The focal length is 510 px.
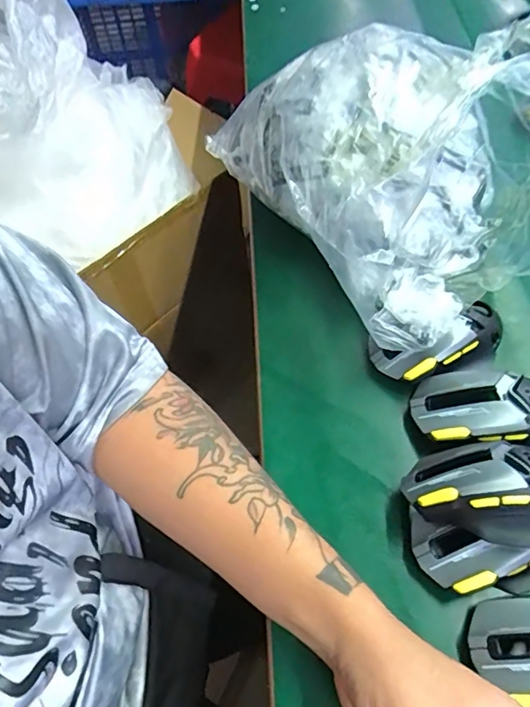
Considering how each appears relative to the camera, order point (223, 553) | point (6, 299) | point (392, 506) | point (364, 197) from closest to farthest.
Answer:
point (6, 299) → point (223, 553) → point (392, 506) → point (364, 197)

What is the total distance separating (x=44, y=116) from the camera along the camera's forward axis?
2.273 ft

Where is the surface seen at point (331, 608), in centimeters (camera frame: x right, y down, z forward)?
(3.8, 14.8, 28.7)

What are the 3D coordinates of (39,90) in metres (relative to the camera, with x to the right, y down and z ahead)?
(-0.279, -0.324, 0.668)

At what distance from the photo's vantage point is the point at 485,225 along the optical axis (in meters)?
0.457

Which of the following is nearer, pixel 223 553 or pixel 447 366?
pixel 223 553

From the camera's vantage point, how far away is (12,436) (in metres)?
0.297

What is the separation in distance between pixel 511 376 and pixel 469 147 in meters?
0.200

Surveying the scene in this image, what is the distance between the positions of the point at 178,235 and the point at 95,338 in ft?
1.689

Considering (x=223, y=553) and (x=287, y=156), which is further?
(x=287, y=156)

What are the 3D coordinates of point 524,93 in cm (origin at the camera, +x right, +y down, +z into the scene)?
(18.2, -18.1, 36.4)

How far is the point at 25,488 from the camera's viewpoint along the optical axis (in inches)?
11.96

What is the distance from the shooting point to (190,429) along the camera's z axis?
349 millimetres

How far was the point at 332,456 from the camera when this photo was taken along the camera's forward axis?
39.6 cm

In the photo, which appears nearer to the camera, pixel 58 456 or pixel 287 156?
pixel 58 456

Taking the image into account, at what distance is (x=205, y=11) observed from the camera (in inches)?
59.05

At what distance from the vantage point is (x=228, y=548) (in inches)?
12.83

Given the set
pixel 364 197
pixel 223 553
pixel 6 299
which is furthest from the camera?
pixel 364 197

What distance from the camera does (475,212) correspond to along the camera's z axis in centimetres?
44.9

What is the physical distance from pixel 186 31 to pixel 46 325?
5.152 ft

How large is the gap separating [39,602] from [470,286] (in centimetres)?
39.4

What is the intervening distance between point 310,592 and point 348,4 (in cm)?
112.9

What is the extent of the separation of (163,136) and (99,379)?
0.666 metres
